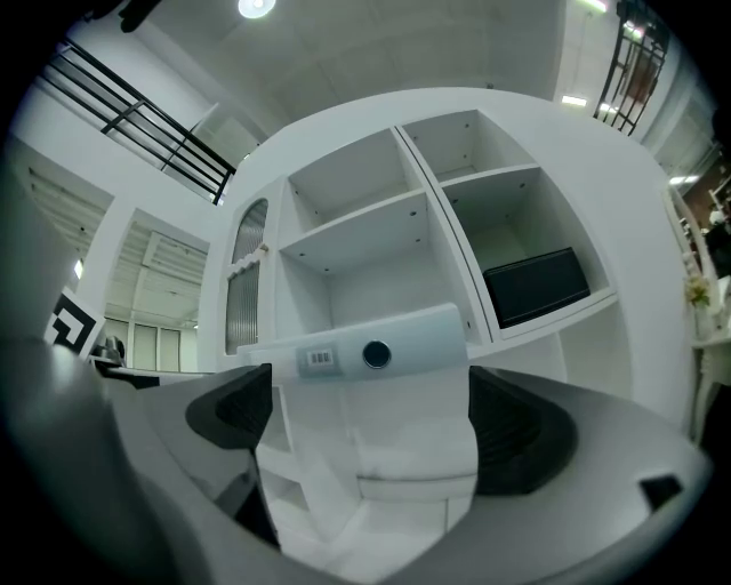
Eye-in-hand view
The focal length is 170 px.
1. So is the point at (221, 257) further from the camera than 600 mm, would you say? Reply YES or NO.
YES.
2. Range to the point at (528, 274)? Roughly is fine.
Around 223 mm.
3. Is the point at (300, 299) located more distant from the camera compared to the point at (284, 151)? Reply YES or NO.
NO.
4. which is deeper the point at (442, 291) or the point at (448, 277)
The point at (442, 291).
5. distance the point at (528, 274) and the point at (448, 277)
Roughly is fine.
Around 180 mm.
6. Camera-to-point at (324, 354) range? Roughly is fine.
Around 181 mm.
